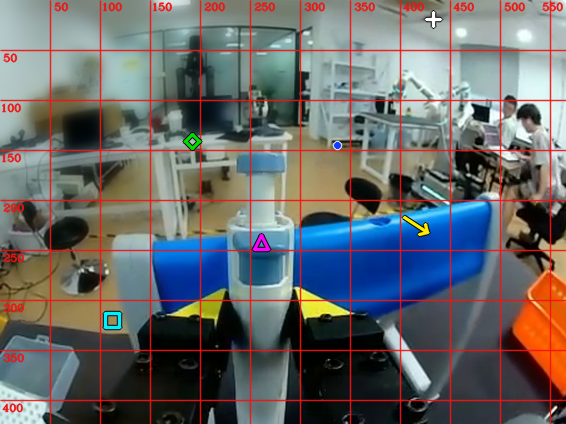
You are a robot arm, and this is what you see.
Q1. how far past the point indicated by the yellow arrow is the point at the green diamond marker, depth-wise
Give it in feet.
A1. 4 feet.

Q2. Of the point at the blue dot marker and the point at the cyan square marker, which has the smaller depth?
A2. The point at the cyan square marker.

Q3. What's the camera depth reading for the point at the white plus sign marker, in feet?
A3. 10 feet.

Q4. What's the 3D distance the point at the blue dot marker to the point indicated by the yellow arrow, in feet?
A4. 15 feet.

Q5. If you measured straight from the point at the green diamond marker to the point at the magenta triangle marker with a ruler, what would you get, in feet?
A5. 5 feet.

